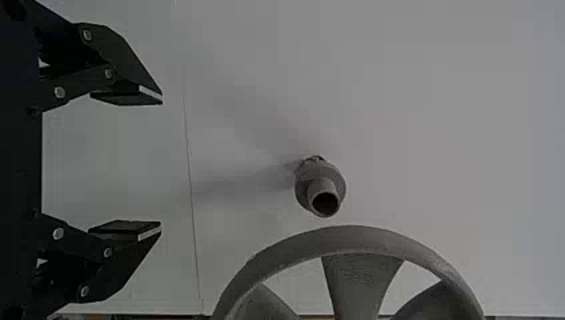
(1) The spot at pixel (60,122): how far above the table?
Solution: It's 0.0 cm up.
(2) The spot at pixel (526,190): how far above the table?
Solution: It's 0.0 cm up.
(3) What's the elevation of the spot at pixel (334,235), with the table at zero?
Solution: Its height is 19.3 cm.
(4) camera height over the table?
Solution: It's 42.7 cm up.
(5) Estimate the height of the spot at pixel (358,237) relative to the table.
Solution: Its height is 20.0 cm.
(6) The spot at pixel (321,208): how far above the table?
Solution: It's 10.4 cm up.
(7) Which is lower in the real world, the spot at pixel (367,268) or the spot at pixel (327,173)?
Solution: The spot at pixel (327,173) is lower.
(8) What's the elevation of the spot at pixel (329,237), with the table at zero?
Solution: Its height is 19.6 cm.
